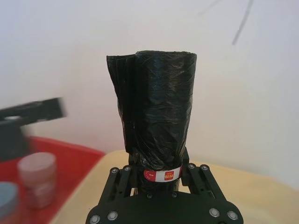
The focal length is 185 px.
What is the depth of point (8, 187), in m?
0.238
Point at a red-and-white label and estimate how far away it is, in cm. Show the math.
Pixel: (162, 175)
Edge pixels: (144, 177), (180, 173)
Apparent span = √((180 − 144)² + (177 − 173)²) = 36 px
Physical span ≈ 2.7 cm
Distance from the camera = focal length × physical span / apparent span = 185 × 2.7 / 36 = 13.9 cm
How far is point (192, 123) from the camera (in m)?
0.399
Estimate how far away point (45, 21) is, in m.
0.381
